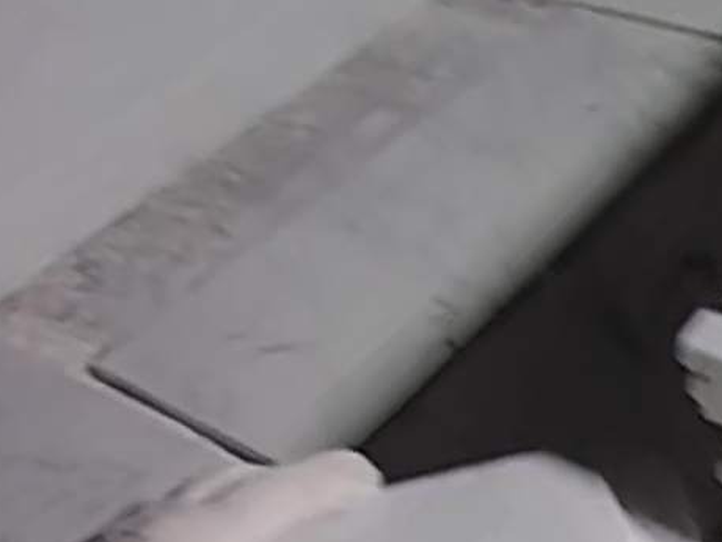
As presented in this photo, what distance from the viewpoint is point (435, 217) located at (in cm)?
71.1

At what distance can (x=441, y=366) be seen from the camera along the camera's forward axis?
2.002 ft

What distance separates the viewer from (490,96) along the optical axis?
2.718 ft

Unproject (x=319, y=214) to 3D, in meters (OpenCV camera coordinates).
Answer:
(-0.023, -0.032, 0.720)

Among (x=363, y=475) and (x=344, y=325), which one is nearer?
(x=363, y=475)

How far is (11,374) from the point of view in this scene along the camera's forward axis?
655 millimetres

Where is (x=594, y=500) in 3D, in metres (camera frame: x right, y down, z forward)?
(0.080, 0.079, 0.411)

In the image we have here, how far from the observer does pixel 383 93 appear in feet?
2.770

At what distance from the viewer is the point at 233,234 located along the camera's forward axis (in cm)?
73.5

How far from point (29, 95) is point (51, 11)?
0.052 metres

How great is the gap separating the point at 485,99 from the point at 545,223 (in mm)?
157

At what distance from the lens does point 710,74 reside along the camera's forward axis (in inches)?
32.29

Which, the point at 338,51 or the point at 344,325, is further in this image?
the point at 338,51

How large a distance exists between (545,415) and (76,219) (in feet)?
0.999

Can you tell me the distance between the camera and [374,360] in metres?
0.631

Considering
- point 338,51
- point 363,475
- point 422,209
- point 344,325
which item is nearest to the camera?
point 363,475

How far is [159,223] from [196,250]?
0.049m

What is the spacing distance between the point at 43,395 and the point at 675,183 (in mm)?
384

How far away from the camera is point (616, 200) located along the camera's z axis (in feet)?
2.330

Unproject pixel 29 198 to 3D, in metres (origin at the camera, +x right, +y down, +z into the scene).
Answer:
(-0.186, -0.040, 0.714)

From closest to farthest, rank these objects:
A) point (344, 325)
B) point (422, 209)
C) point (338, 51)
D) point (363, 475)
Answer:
point (363, 475)
point (344, 325)
point (422, 209)
point (338, 51)

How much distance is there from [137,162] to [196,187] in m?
0.044
